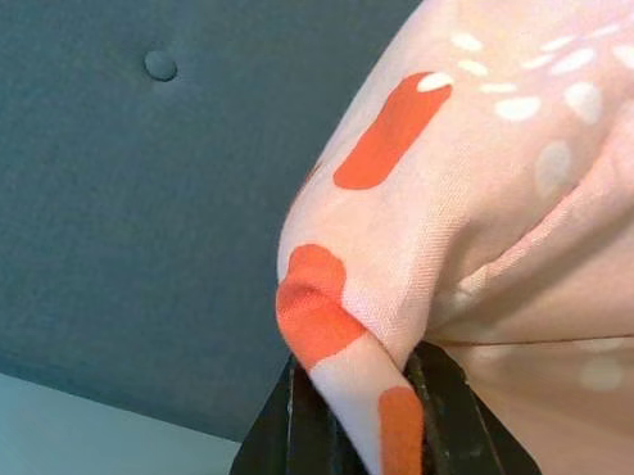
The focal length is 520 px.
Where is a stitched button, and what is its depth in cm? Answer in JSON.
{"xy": [161, 67], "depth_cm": 36.5}
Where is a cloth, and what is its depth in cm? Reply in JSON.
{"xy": [503, 206], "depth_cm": 7.7}
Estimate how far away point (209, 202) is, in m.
0.38
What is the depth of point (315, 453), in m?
0.07
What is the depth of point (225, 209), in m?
0.38
